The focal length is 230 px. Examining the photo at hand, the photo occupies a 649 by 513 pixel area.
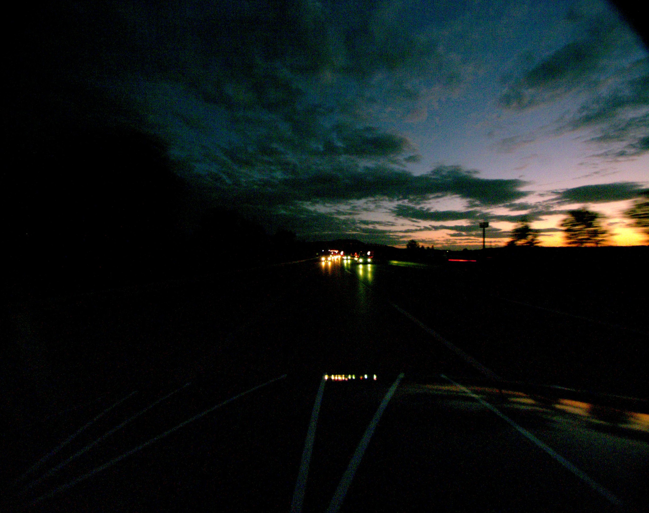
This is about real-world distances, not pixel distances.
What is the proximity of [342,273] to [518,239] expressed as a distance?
118ft

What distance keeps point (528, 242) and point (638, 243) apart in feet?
46.4

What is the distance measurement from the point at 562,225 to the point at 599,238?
3773mm

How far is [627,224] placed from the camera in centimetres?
2411

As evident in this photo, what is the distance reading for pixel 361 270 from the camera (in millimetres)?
23871

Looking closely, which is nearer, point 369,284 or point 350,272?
point 369,284

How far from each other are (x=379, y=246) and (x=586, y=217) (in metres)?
36.3

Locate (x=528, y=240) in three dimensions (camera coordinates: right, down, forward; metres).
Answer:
(34.64, -3.20, 38.95)

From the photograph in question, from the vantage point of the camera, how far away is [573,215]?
95.3ft

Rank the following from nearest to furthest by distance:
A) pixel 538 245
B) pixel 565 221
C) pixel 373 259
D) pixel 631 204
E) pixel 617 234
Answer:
1. pixel 631 204
2. pixel 617 234
3. pixel 565 221
4. pixel 538 245
5. pixel 373 259

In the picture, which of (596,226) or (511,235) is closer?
(596,226)

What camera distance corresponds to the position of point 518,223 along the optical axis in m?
38.2

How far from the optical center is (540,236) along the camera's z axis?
1473 inches

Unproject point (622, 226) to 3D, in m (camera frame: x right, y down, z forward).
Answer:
(31.72, -3.50, 24.33)

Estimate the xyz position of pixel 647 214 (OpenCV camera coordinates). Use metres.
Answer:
(33.86, -4.73, 23.98)

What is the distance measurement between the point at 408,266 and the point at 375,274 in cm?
1083

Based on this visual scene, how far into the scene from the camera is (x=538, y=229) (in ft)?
122

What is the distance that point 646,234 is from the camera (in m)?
22.8

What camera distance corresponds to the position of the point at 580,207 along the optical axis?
29405mm

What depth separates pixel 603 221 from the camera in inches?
1118

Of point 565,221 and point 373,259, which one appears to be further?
point 373,259

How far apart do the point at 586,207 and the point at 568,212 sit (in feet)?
5.31

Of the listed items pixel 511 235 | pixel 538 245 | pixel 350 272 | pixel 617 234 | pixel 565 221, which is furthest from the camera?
pixel 511 235
